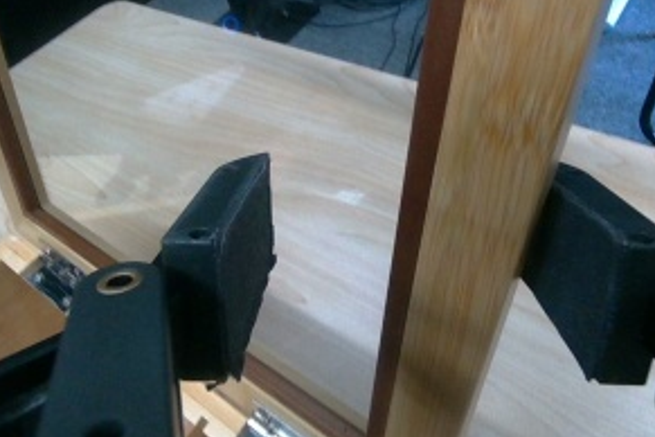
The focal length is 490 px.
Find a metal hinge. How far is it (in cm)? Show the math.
Location: (57, 275)
Edge pixels: (46, 293), (69, 262)
Span in the image = √((69 - 46)² + (293 - 262)²) = 39 px
Physical span ≈ 1.7 cm
Depth = focal length · physical span / span in the image = 490 · 1.7 / 39 = 21.4 cm
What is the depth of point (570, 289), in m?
0.08
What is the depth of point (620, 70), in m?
1.20
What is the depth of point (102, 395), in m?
0.05
